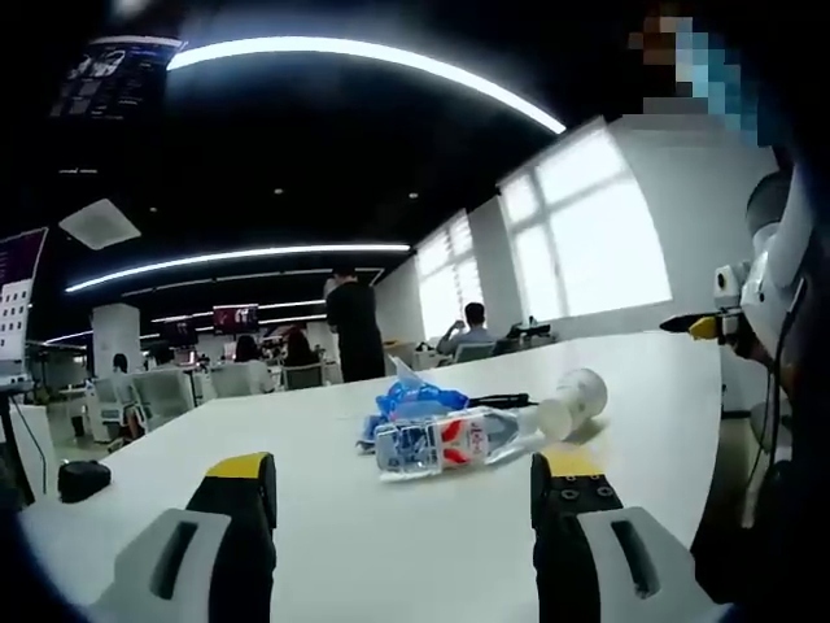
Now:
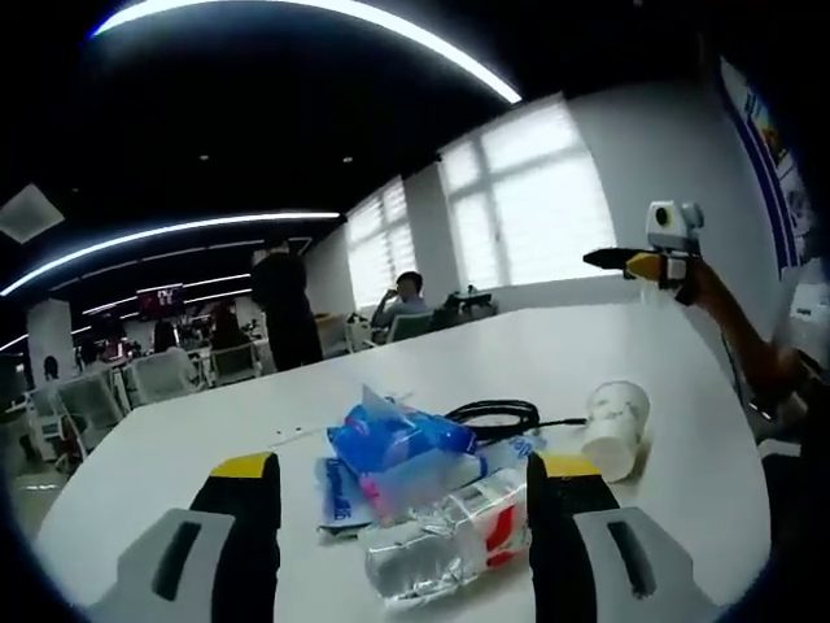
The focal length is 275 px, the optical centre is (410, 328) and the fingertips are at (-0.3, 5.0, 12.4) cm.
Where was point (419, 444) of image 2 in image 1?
[428, 396]
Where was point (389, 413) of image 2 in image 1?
[415, 382]
